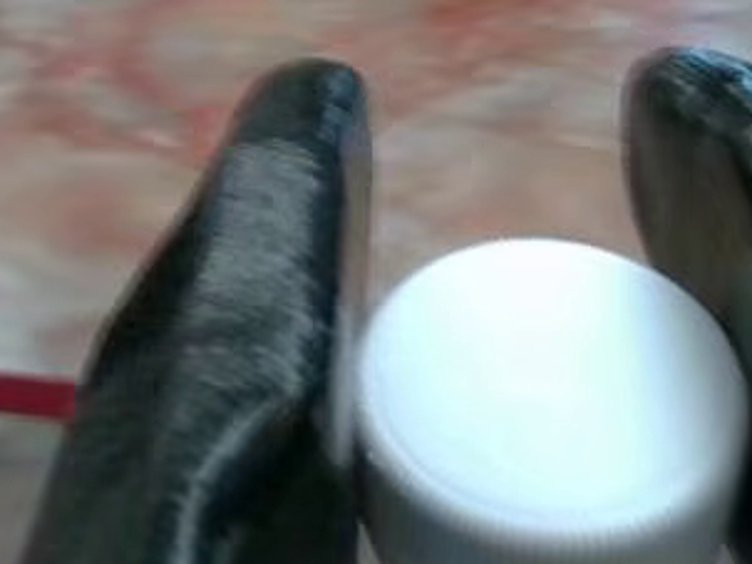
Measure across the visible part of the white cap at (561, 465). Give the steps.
Physical size ≈ 2.3 cm
Edge pixels: (363, 465), (740, 465)
Size in pixels = 740 - 363 = 377 px
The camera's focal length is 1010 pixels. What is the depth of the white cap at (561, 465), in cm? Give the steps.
Depth = focal length · physical size / size in pixels = 1010 · 2.3 / 377 = 6.2 cm
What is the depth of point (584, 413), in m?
0.063
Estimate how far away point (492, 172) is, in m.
0.401
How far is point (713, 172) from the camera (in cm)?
7.4
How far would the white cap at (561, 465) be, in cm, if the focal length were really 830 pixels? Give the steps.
Depth = focal length · physical size / size in pixels = 830 · 2.3 / 377 = 5.1 cm
